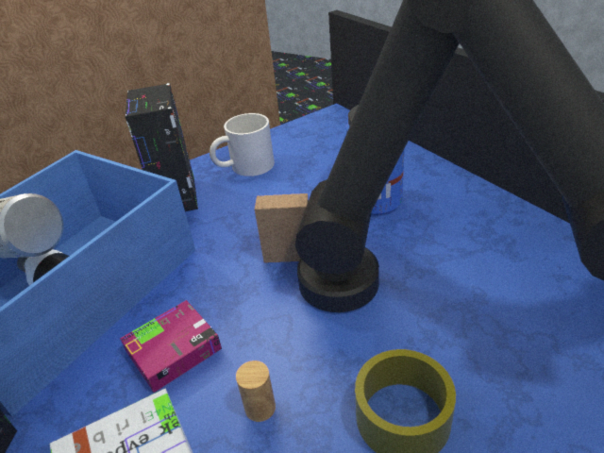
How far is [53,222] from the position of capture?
24.35 inches

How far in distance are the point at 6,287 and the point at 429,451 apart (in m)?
0.590

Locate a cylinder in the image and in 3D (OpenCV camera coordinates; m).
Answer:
(256, 391), at (-0.043, 0.156, 0.488)

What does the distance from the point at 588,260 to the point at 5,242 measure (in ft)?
1.905

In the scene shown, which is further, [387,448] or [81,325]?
[81,325]

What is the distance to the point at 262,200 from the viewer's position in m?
0.663

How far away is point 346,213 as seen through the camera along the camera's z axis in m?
0.551

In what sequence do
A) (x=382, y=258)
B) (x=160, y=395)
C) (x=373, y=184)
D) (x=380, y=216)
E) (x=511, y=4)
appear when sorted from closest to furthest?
(x=160, y=395)
(x=511, y=4)
(x=373, y=184)
(x=382, y=258)
(x=380, y=216)

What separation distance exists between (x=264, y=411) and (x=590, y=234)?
33.3cm

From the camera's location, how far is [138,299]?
66.7 centimetres

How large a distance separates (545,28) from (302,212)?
0.349 metres

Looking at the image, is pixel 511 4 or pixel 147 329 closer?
pixel 511 4

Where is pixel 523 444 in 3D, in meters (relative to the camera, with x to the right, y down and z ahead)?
(0.205, 0.203, 0.478)

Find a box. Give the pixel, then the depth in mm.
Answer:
(160,138), 737 mm

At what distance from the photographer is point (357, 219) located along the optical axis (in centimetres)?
55.8

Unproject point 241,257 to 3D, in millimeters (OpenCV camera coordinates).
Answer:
(-85, 43, 721)

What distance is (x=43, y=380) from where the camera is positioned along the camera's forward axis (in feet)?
1.878

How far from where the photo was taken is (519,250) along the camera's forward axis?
0.683 m

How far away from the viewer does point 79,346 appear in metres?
0.604
